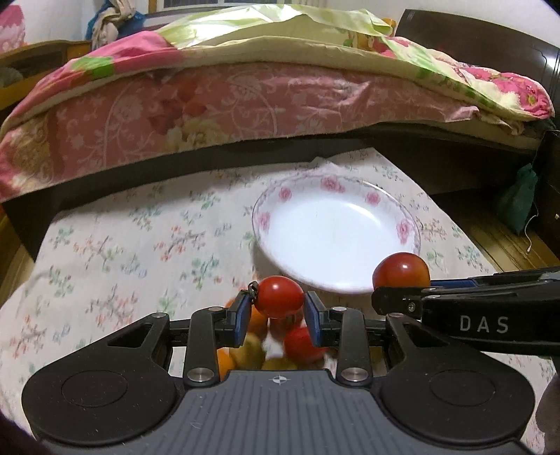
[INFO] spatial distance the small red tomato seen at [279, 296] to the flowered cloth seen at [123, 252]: 21 cm.
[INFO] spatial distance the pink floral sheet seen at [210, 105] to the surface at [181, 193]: 13 cm.
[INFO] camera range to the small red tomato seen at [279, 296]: 14 cm.
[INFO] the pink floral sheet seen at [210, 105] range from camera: 31 cm.
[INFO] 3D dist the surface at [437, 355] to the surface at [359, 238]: 23 cm.
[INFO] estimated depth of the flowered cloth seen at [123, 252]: 26 cm.
